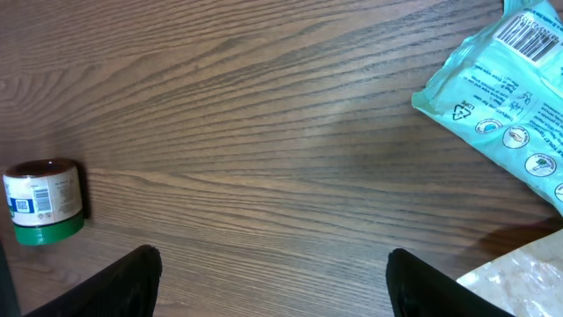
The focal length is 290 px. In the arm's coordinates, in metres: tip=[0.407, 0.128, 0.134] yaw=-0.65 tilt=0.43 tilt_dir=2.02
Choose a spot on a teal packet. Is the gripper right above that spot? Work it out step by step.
Teal packet: at (510, 98)
Spot straight below the gripper: (347, 163)
Error right in the picture ≈ 0.088 m
Error up in the picture ≈ 0.052 m
Picture right, in the arm's axes = (cos(yaw), sin(yaw)) = (cos(-0.65), sin(-0.65)) = (0.796, -0.605)
Picture up, in the arm's axes = (-sin(yaw), cos(yaw)) = (0.605, 0.796)
Move = error right × picture right + error up × picture up = 0.088 × (0.796, -0.605) + 0.052 × (0.605, 0.796) = (0.102, -0.012) m
Target = tip + move = (0.407, 0.128) + (0.102, -0.012) = (0.509, 0.116) m
Length of the move = √(0.102² + (-0.012)²) = 0.103 m
Lined up (within 0.02 m)? 0.103 ≥ 0.02, so no
